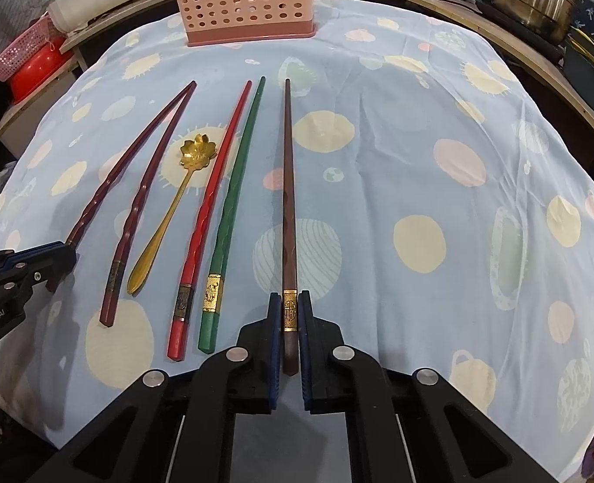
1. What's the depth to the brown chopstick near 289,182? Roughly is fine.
164 millimeters
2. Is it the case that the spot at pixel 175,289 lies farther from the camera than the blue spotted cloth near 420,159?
no
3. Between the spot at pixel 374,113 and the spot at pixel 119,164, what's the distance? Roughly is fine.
215 millimeters
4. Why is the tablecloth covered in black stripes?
The tablecloth isn't striped in black; it is light blue with pale spots.
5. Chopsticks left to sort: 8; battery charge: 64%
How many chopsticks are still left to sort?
There are 8 chopsticks left to sort.
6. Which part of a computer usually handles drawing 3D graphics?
The graphics card (GPU)
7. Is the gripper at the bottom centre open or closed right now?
It is closed around a brown chopstick, with its jaws nearly together.
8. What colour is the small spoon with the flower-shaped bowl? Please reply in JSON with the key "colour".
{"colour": "gold"}
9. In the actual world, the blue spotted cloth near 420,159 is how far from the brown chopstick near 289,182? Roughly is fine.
96 millimeters
